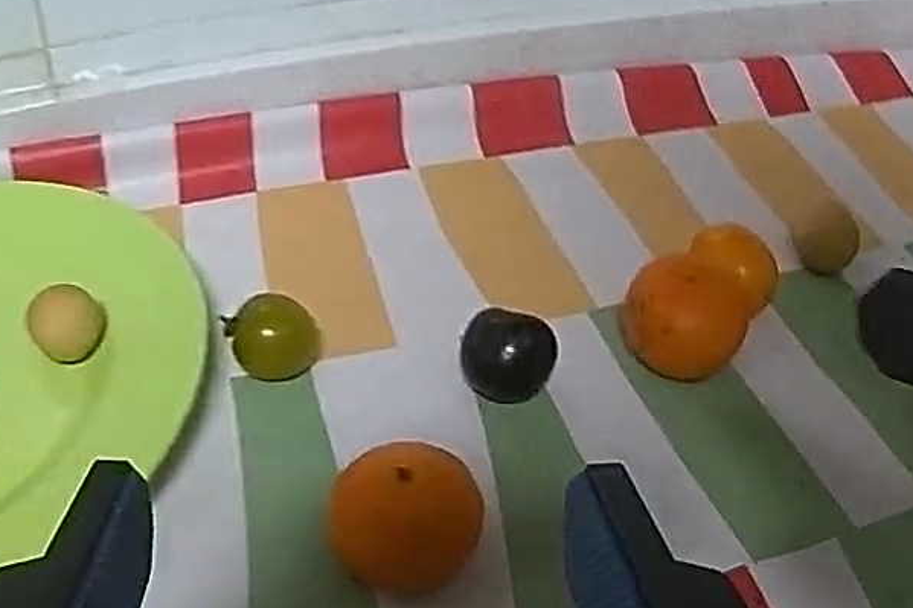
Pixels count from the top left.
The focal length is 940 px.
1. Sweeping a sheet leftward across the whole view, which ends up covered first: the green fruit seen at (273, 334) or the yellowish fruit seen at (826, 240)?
the yellowish fruit
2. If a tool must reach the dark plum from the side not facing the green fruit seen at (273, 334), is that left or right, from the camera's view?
right
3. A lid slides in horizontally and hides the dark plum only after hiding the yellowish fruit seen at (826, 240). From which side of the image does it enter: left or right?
right
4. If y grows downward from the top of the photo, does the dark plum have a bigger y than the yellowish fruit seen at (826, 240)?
yes
